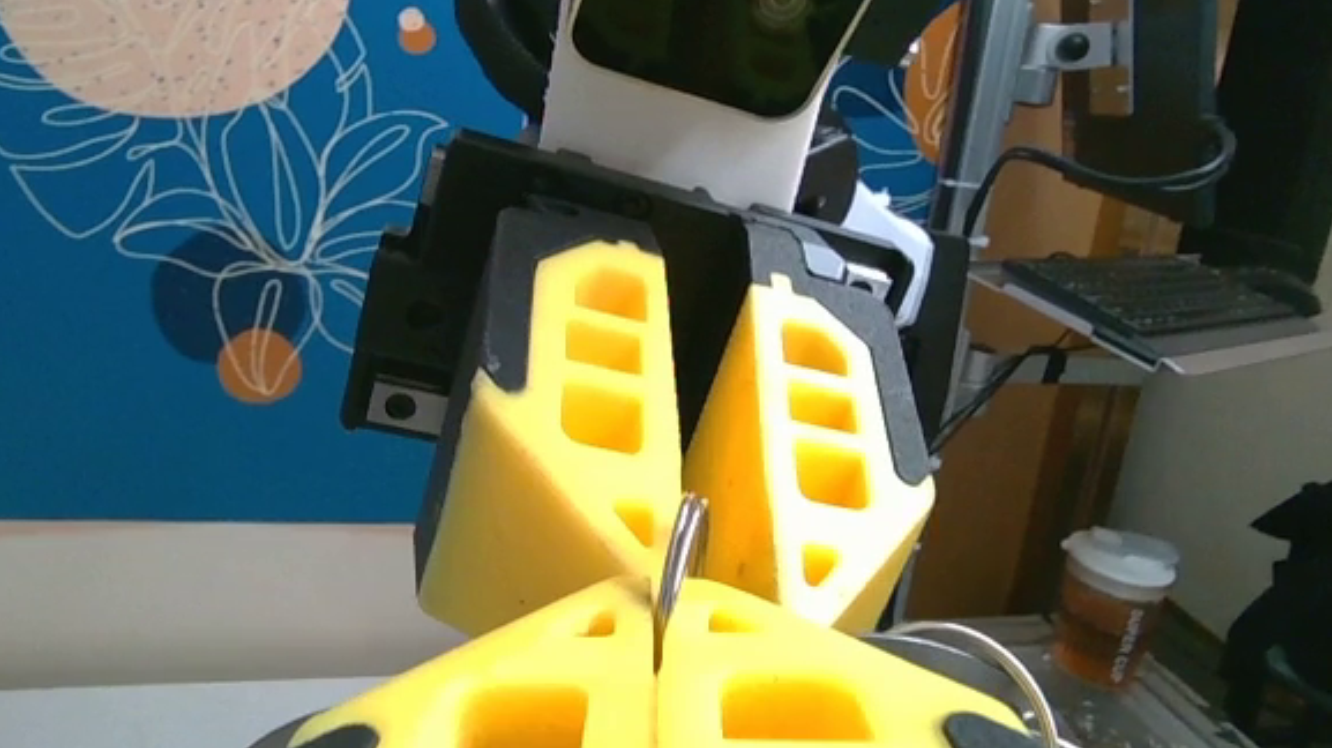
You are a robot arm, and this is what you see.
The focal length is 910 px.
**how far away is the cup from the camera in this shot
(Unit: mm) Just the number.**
822

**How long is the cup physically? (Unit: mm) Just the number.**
147

